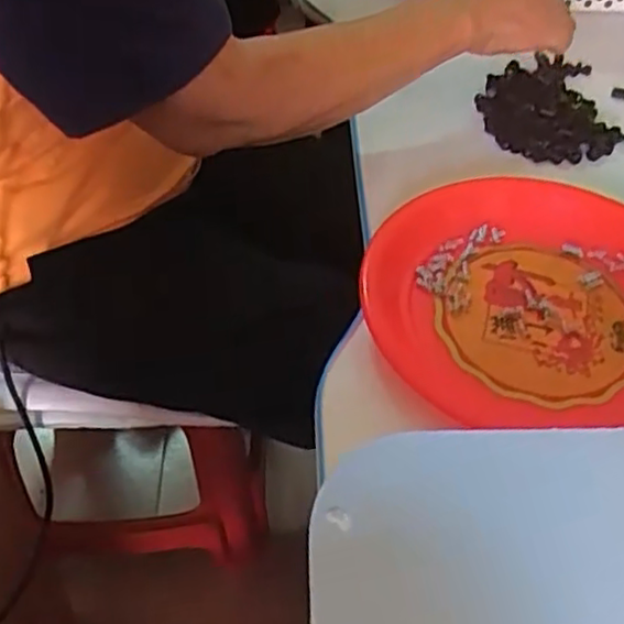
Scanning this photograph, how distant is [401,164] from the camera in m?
0.611

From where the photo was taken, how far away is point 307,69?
0.510m

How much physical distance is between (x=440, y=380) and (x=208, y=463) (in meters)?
0.629

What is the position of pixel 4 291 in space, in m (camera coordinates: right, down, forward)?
(-0.243, -0.017, 0.603)

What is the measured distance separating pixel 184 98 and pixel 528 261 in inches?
10.19

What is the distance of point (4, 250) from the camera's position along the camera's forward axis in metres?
0.602

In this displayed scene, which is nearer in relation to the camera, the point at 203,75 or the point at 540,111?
the point at 203,75

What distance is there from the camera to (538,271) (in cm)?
51.9

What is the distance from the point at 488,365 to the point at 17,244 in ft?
1.252

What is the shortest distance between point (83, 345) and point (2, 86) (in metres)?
0.211

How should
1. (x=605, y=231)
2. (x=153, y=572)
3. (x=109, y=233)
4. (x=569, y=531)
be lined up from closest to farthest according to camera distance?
(x=569, y=531)
(x=605, y=231)
(x=109, y=233)
(x=153, y=572)

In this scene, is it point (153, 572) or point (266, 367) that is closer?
point (266, 367)

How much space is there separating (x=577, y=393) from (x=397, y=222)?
0.162 m

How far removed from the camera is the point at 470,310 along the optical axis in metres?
0.494

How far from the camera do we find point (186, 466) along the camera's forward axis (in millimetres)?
1107

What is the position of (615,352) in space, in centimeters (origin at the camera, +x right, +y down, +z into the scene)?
(19.2, 2.5, 47.4)

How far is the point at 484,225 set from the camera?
0.533m

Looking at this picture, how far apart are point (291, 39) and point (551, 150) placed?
0.232 meters

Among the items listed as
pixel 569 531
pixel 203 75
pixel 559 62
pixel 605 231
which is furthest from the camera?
pixel 559 62

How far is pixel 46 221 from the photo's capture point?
0.608 m

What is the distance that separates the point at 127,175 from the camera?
0.614m

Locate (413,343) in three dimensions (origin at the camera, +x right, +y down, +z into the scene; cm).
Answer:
(6.4, 2.0, 47.9)

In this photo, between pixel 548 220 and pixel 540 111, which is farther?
pixel 540 111
